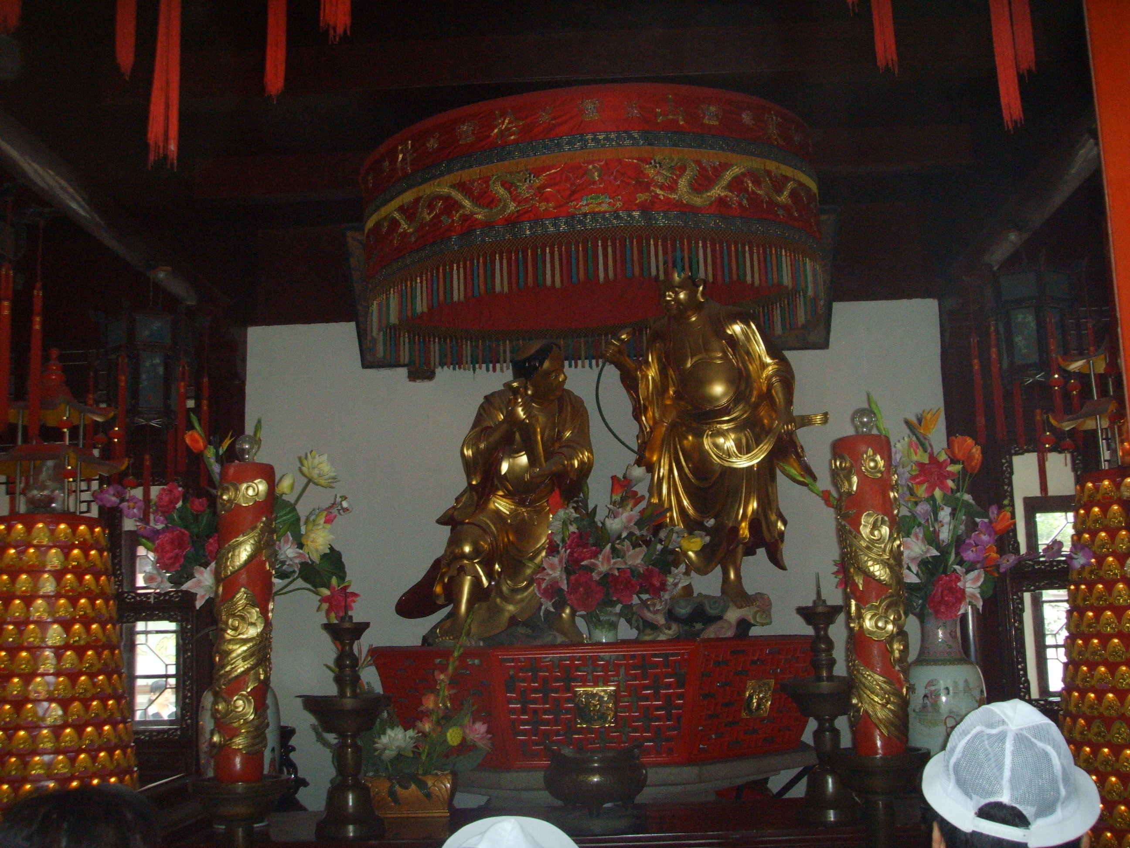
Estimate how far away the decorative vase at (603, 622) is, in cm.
474.1
